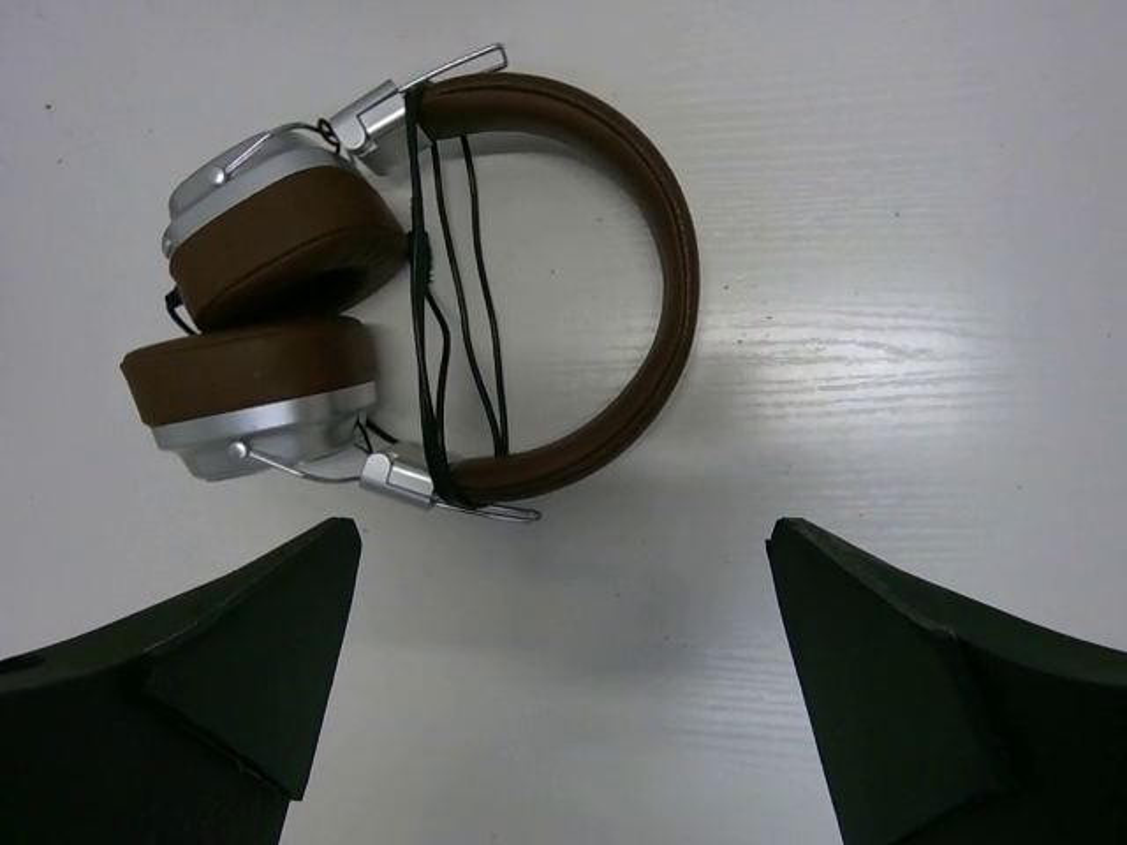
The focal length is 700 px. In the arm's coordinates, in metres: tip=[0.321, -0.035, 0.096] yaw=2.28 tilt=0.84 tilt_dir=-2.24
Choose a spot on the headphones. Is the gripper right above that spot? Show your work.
Headphones: pixel (284, 236)
Going straight down, the gripper lands at: (631, 479)
Offset right in the image ≈ -0.095 m
Offset up in the image ≈ 0.079 m
Image right, in the arm's axes = (cos(yaw), sin(yaw)) = (cos(2.28), sin(2.28)) = (-0.651, 0.759)
Image up, in the arm's axes = (-sin(yaw), cos(yaw)) = (-0.759, -0.651)
Move = offset right × image right + offset up × image up = -0.095 × (-0.651, 0.759) + 0.079 × (-0.759, -0.651) = (0.002, -0.124) m
Target = tip + move = (0.321, -0.035) + (0.002, -0.124) = (0.323, -0.159) m
Length of the move = √(0.002² + (-0.124)²) = 0.124 m
Lined up (within 0.02 m)? 0.124 ≥ 0.02, so no
